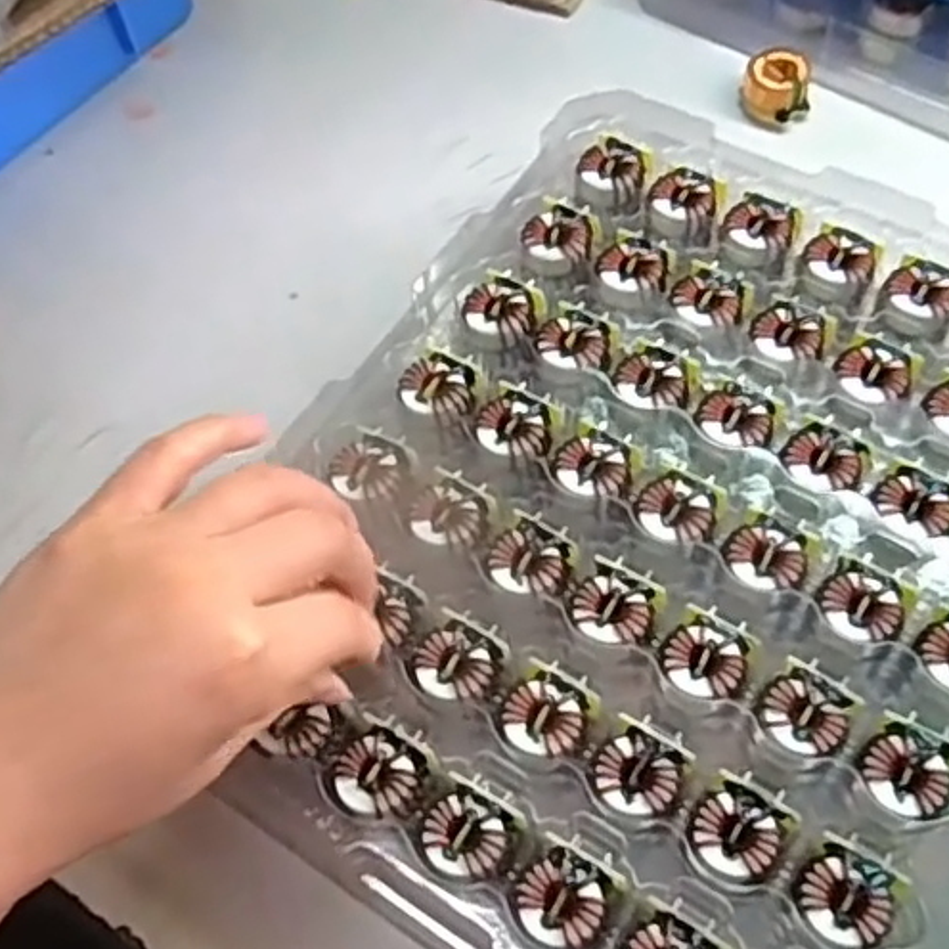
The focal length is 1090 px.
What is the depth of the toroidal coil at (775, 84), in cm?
48.5
